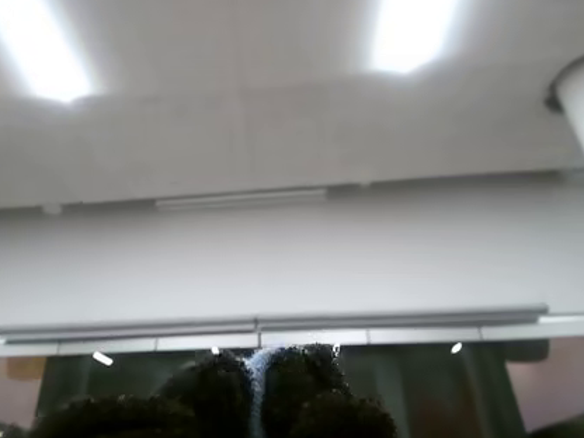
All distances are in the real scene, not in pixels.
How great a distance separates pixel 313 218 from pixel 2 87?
2067mm

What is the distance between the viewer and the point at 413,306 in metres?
3.138

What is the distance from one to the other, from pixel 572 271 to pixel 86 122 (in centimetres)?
301.9

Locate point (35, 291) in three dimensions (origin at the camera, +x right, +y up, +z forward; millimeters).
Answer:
(-1719, -494, 3046)

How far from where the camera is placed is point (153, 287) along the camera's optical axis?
3095 millimetres

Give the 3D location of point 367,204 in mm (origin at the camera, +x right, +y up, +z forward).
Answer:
(506, 104, 3363)

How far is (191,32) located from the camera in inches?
68.27

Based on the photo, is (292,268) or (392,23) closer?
(392,23)

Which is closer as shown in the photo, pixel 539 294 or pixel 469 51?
pixel 469 51

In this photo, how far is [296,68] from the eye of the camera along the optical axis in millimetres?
1976

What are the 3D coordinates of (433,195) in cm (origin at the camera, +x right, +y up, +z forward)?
(94.4, 16.2, 340.8)

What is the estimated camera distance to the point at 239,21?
1708 millimetres

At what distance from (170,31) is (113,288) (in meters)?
1.943

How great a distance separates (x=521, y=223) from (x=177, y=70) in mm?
2507

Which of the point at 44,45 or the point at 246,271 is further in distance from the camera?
the point at 246,271

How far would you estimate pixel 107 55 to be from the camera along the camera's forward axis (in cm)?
178.3

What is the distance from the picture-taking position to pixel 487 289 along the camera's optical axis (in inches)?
125.86

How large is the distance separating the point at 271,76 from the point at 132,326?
1895mm

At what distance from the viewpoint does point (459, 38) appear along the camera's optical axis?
1.941 meters

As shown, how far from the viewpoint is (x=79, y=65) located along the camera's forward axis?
1819mm

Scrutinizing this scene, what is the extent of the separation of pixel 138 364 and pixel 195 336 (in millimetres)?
545
